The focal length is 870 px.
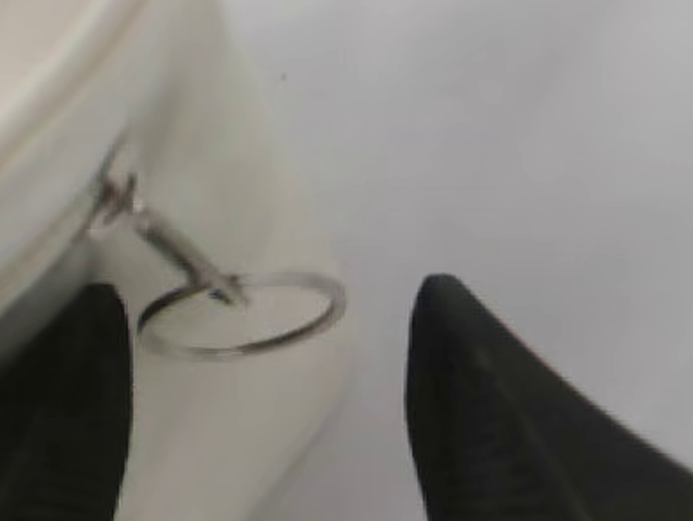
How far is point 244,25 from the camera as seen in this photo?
25.5cm

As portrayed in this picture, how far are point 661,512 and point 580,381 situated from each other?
5.24 inches

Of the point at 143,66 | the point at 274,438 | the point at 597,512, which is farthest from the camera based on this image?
the point at 274,438

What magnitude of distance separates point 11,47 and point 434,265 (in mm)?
144

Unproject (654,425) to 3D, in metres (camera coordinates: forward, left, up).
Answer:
(0.196, -0.065, -0.034)

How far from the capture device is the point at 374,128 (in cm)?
23.4

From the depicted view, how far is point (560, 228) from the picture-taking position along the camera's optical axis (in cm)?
21.4

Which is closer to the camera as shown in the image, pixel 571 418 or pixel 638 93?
pixel 571 418

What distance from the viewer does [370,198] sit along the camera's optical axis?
22.7cm

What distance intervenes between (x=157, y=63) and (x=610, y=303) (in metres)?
0.139

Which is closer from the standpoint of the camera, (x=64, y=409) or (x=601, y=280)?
(x=64, y=409)

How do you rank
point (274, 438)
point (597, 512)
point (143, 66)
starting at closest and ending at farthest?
point (597, 512) < point (143, 66) < point (274, 438)

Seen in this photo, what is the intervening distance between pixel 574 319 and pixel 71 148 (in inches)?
5.71

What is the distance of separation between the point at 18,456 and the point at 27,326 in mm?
27

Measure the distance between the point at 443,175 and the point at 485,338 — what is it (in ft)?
0.420

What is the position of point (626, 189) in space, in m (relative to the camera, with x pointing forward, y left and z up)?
(0.214, -0.066, 0.017)

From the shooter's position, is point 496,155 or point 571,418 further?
point 496,155

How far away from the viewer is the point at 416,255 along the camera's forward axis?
220mm

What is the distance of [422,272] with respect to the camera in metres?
0.218

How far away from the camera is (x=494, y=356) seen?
9.7cm

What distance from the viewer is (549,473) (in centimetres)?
7.8

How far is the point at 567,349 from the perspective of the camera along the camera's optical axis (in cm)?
20.5

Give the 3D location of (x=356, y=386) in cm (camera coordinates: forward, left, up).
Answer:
(21.2, -0.2, -3.0)
